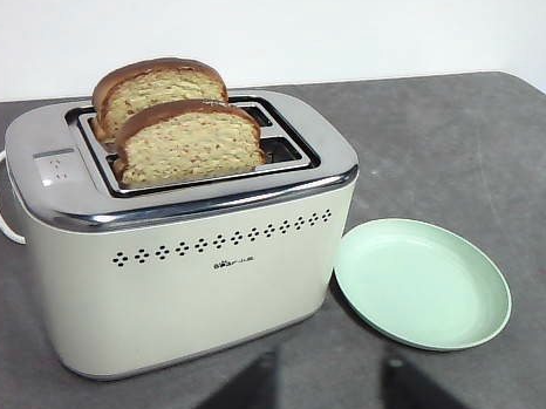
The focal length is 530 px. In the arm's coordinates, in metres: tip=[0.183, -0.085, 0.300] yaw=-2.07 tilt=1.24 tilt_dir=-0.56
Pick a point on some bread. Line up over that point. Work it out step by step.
Bread: at (191, 142)
Where the gripper would land: below the picture
Offset right in the picture ≈ -0.082 m
Offset up in the picture ≈ 0.253 m
Picture right, in the arm's axes = (cos(yaw), sin(yaw)) = (cos(-2.07), sin(-2.07)) = (-0.479, -0.878)
Picture up, in the arm's axes = (-sin(yaw), cos(yaw)) = (0.878, -0.479)
Move = offset right * picture right + offset up * picture up = -0.082 * (-0.479, -0.878) + 0.253 * (0.878, -0.479) = (0.261, -0.049) m
New position = tip + move = (0.183, -0.085) + (0.261, -0.049) = (0.444, -0.134) m
Length of the move = sqrt(0.261^2 + (-0.049)^2) = 0.266 m
Already lined up (within 0.02 m)? 0.266 >= 0.02, so no
